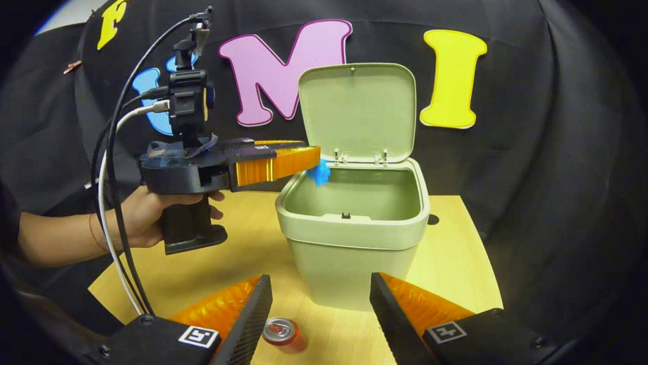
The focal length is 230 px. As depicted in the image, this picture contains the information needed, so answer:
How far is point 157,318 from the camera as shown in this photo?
61mm

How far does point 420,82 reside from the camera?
460 millimetres

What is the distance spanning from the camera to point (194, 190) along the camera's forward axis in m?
0.159

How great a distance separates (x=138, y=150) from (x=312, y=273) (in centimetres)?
94.2

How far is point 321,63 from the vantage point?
18.65 inches

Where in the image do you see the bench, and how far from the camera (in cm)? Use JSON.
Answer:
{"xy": [462, 260], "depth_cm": 45.0}

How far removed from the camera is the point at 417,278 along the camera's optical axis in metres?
0.434

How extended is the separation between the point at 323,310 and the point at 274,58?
2.145 ft

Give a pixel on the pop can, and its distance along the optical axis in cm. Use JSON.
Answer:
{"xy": [284, 334], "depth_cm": 25.3}

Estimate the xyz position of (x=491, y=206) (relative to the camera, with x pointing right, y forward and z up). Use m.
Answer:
(0.600, 0.652, -0.096)

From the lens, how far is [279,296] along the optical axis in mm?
430

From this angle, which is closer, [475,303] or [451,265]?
[475,303]

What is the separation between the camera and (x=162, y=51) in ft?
1.482

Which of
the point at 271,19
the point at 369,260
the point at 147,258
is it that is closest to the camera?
the point at 369,260

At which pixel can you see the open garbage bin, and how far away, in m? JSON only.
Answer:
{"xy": [352, 224], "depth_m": 0.249}

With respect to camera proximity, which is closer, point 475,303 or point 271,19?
point 475,303

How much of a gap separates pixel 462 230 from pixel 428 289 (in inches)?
9.80

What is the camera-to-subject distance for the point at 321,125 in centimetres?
39.4

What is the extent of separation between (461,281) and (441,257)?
96mm

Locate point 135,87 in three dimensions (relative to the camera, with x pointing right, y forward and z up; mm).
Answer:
(-676, 531, 394)
